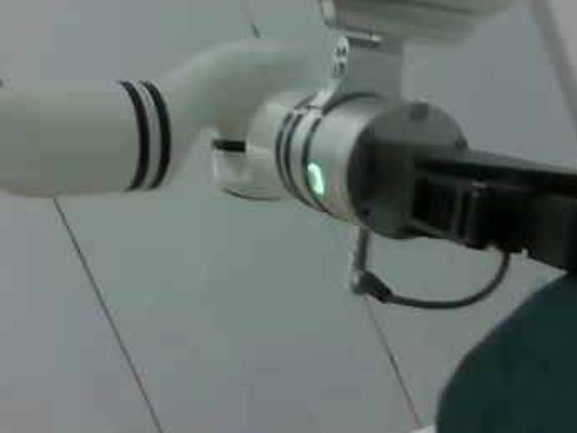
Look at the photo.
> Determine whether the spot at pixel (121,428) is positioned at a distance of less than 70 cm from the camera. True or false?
False
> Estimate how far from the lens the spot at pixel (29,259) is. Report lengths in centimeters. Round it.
Estimated at 160 cm.
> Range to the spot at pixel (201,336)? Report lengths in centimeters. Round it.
Maybe 162 cm.
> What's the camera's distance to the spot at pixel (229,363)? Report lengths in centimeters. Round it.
The camera is 163 cm from the spot at pixel (229,363).
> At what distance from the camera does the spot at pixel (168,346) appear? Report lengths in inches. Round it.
Around 64 in.
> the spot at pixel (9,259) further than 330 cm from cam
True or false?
False
